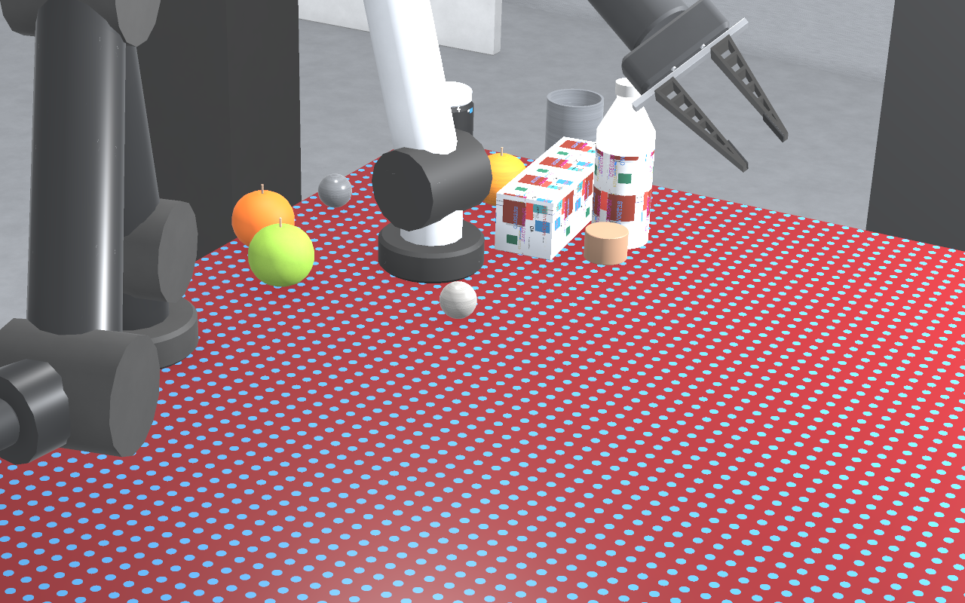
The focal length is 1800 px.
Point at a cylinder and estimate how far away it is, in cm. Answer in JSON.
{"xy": [605, 243], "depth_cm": 197.5}
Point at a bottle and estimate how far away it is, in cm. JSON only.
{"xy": [624, 166], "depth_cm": 198.6}
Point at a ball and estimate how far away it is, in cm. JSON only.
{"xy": [457, 300], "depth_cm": 182.9}
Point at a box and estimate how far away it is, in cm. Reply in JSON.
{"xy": [547, 201], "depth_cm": 196.8}
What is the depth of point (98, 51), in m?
1.509
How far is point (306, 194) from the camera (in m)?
3.929
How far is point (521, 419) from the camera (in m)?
1.662
